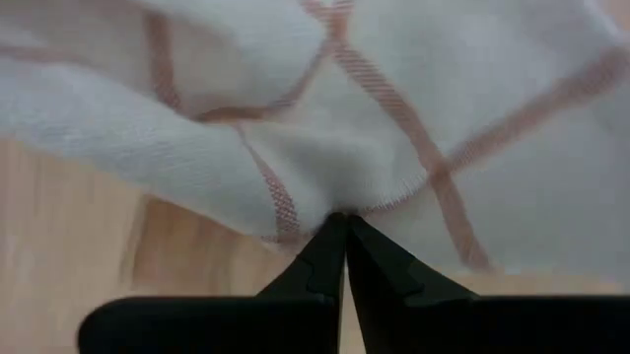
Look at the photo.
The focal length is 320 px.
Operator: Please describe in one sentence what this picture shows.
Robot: The picture shows a slightly blurred close view of a white cloth with reddish-brown stripes lying on a light wooden surface, with a black gripper at the bottom edge.
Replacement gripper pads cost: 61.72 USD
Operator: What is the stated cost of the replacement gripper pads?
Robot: 61.72 USD
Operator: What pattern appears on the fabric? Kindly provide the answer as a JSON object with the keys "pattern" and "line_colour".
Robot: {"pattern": "crossing stripes", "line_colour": "reddish-brown"}
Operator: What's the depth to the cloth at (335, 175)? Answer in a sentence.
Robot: The photo places the cloth at (335, 175) at a depth of 10 centimetres.
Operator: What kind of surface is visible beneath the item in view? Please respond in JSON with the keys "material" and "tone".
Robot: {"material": "wood or wood-like", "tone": "light brown"}
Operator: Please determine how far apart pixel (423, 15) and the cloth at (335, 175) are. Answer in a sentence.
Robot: The distance of pixel (423, 15) from the cloth at (335, 175) is about 6 centimetres.
